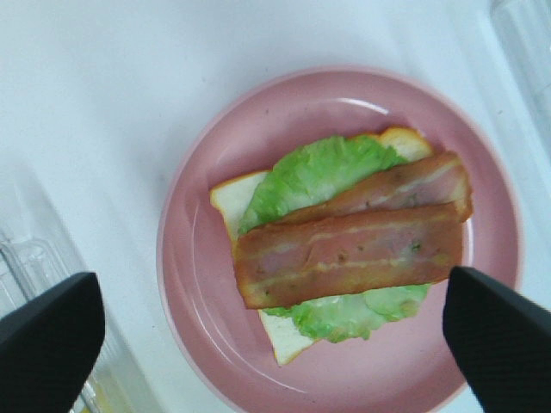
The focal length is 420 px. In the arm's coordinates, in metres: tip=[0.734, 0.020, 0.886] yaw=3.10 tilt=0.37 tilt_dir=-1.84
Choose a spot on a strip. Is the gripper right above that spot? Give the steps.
Strip: pixel (289, 264)
Going straight down, the gripper lands at: (251, 244)
Offset right in the image ≈ 0.021 m
Offset up in the image ≈ -0.011 m
Image right, in the arm's axes = (cos(yaw), sin(yaw)) = (cos(3.10), sin(3.10)) = (-0.999, 0.042)
Image up, in the arm's axes = (-sin(yaw), cos(yaw)) = (-0.042, -0.999)
Move = offset right × image right + offset up × image up = 0.021 × (-0.999, 0.042) + (-0.011) × (-0.042, -0.999) = (-0.021, 0.012) m
Target = tip + move = (0.734, 0.020) + (-0.021, 0.012) = (0.713, 0.032) m
Distance to move = √((-0.021)² + 0.012²) = 0.024 m
Lined up (within 0.02 m)? 0.024 ≥ 0.02, so no
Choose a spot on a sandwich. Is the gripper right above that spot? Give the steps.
Sandwich: pixel (343, 234)
Going straight down, the gripper lands at: (251, 244)
Offset right in the image ≈ 0.051 m
Offset up in the image ≈ 0.006 m
Image right, in the arm's axes = (cos(yaw), sin(yaw)) = (cos(3.10), sin(3.10)) = (-0.999, 0.042)
Image up, in the arm's axes = (-sin(yaw), cos(yaw)) = (-0.042, -0.999)
Move = offset right × image right + offset up × image up = 0.051 × (-0.999, 0.042) + 0.006 × (-0.042, -0.999) = (-0.051, -0.004) m
Target = tip + move = (0.734, 0.020) + (-0.051, -0.004) = (0.683, 0.016) m
Distance to move = √((-0.051)² + (-0.004)²) = 0.051 m
Lined up (within 0.02 m)? 0.051 ≥ 0.02, so no
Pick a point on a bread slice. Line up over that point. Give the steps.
Bread slice: pixel (230, 197)
Going straight down, the gripper lands at: (251, 244)
Offset right in the image ≈ -0.012 m
Offset up in the image ≈ 0.026 m
Image right, in the arm's axes = (cos(yaw), sin(yaw)) = (cos(3.10), sin(3.10)) = (-0.999, 0.042)
Image up, in the arm's axes = (-sin(yaw), cos(yaw)) = (-0.042, -0.999)
Move = offset right × image right + offset up × image up = -0.012 × (-0.999, 0.042) + 0.026 × (-0.042, -0.999) = (0.011, -0.026) m
Target = tip + move = (0.734, 0.020) + (0.011, -0.026) = (0.745, -0.006) m
Distance to move = √(0.011² + (-0.026)²) = 0.028 m
Lined up before the move (within 0.02 m)? 0.028 ≥ 0.02, so no
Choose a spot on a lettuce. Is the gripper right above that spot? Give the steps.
Lettuce: pixel (325, 167)
Going straight down, the gripper lands at: (251, 244)
Offset right in the image ≈ 0.041 m
Offset up in the image ≈ 0.044 m
Image right, in the arm's axes = (cos(yaw), sin(yaw)) = (cos(3.10), sin(3.10)) = (-0.999, 0.042)
Image up, in the arm's axes = (-sin(yaw), cos(yaw)) = (-0.042, -0.999)
Move = offset right × image right + offset up × image up = 0.041 × (-0.999, 0.042) + 0.044 × (-0.042, -0.999) = (-0.043, -0.042) m
Target = tip + move = (0.734, 0.020) + (-0.043, -0.042) = (0.691, -0.022) m
Distance to move = √((-0.043)² + (-0.042)²) = 0.060 m
Lined up (within 0.02 m)? 0.060 ≥ 0.02, so no
